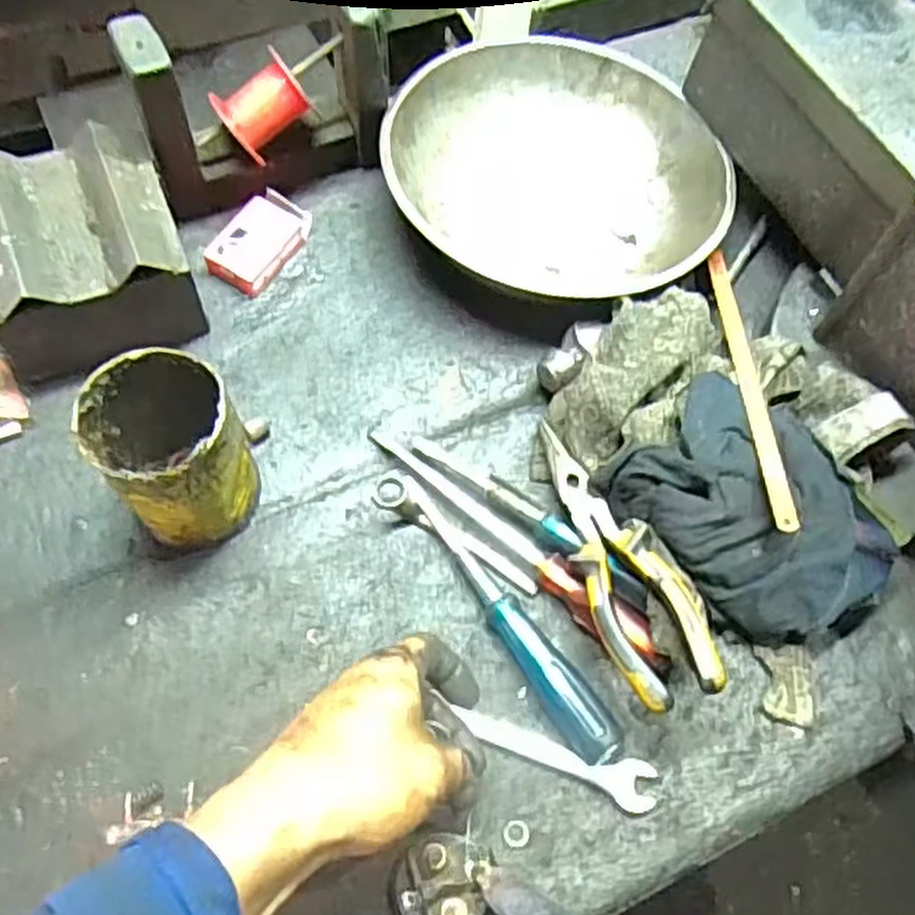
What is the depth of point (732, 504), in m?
0.460
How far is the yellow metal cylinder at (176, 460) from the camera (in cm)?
46.7
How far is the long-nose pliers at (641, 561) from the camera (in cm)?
47.6
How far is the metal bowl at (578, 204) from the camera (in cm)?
61.2
